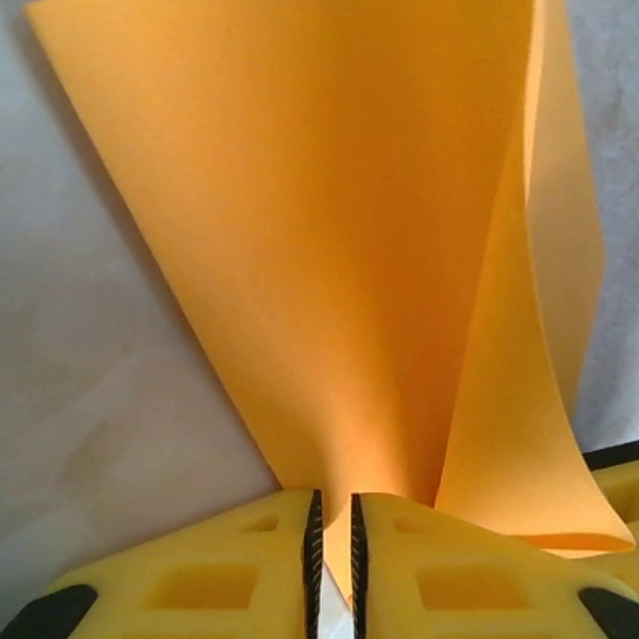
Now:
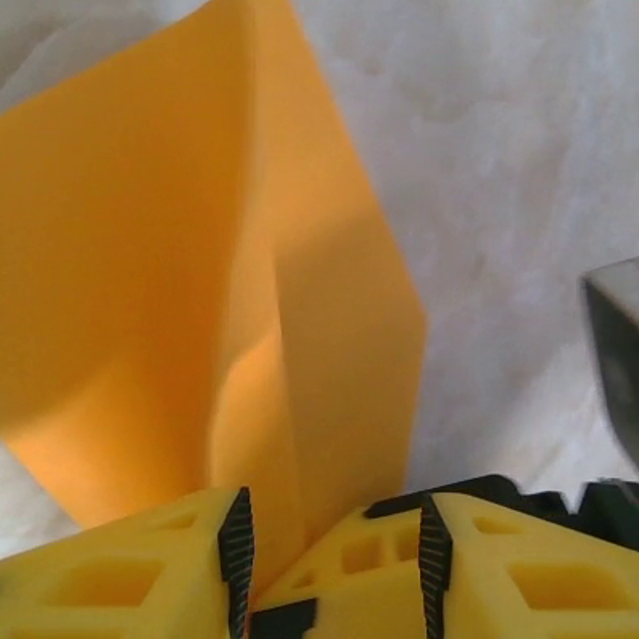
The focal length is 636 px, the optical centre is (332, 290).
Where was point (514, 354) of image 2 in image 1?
[637, 229]
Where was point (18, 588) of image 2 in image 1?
on the gripper
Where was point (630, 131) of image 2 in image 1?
out of view
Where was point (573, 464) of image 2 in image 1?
out of view
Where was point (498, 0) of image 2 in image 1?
out of view
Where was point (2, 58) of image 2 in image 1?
out of view
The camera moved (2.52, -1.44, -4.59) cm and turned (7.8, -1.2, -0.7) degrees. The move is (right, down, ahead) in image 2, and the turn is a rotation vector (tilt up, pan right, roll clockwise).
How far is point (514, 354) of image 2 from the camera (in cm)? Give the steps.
Same point in image 1: (637, 229)
Lens distortion: small
With the camera's turn undone = (637, 229) rotated by (-7.8, 1.2, 0.7) degrees = (653, 319)
Disparity in x = 653 - 514 = 139 px
Pixels from centre = 653 - 332 = 321 px
Depth = (focal length × move right - pixels from centre × move ahead) / disparity = (636 × 2.52 - 321 × (-4.59)) / 139 = (1602.72 - (-1473.39)) / 139 = 3076.11 / 139 = 22.1 cm
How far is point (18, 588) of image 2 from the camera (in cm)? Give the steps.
Same point in image 1: it moves with the camera, so can't triangulate
Depth ≈ 6.3 cm
